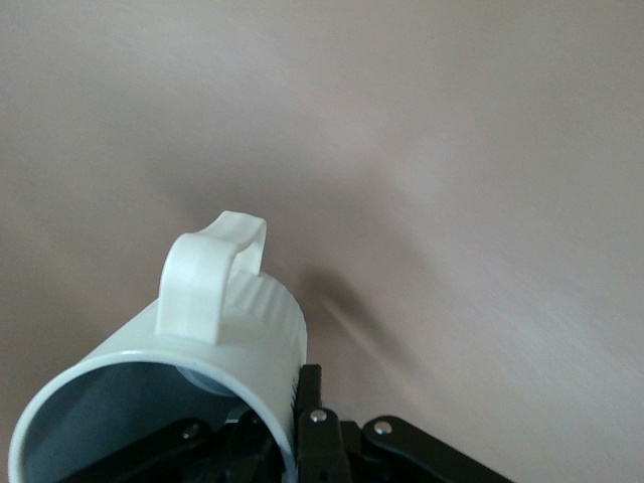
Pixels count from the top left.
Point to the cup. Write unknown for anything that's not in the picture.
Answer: [217, 346]
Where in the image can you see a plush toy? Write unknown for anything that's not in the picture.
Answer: unknown
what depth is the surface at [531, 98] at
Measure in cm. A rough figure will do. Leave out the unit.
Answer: 20
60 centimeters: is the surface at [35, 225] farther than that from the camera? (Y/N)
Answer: N.
